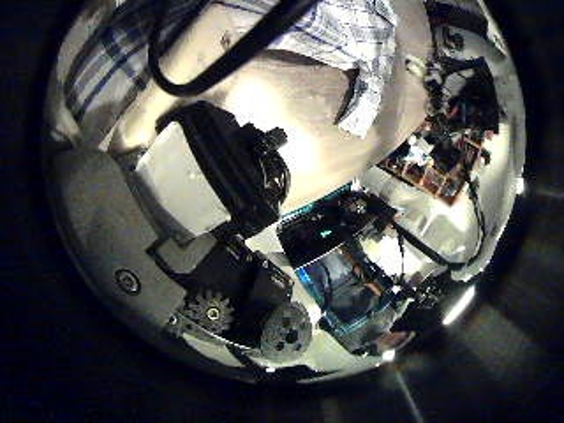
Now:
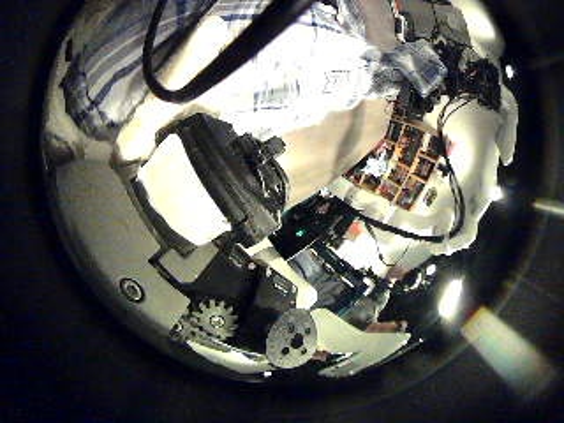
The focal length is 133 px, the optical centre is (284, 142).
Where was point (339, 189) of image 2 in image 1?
[373, 182]
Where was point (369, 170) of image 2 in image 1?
[412, 158]
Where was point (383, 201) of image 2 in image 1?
[425, 196]
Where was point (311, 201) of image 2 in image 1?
[340, 197]
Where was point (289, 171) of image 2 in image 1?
[289, 161]
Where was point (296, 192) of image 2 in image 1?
[308, 189]
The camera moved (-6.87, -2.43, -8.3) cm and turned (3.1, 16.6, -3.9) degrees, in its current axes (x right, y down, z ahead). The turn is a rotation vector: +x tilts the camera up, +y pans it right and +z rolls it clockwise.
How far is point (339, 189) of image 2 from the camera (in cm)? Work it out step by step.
In image 1: (373, 182)
Lens distortion: too large to triangulate
Depth ~ 56.3 cm
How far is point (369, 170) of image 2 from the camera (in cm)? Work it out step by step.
In image 1: (412, 158)
Lens distortion: too large to triangulate
Depth ~ 156.8 cm
